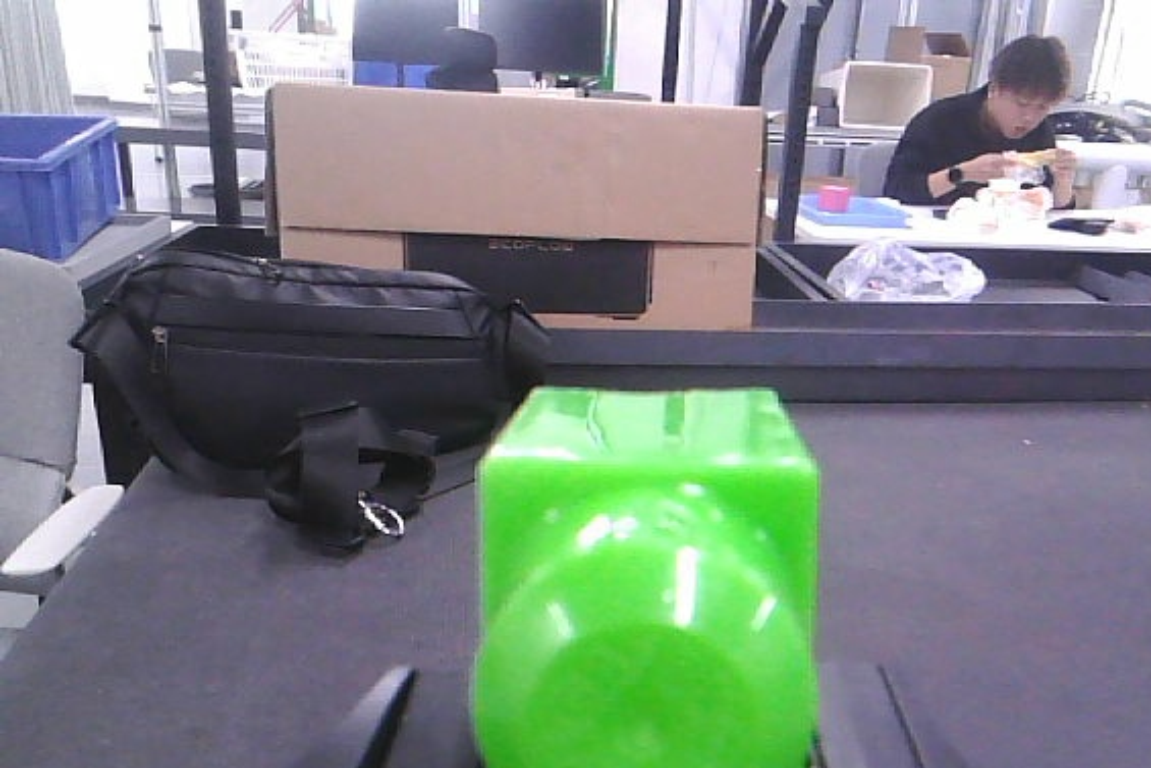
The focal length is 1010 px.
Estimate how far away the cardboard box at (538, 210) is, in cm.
92.9
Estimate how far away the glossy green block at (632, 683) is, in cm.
8.4
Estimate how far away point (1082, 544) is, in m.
0.763
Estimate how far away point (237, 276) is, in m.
0.782
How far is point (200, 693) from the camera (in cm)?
54.8
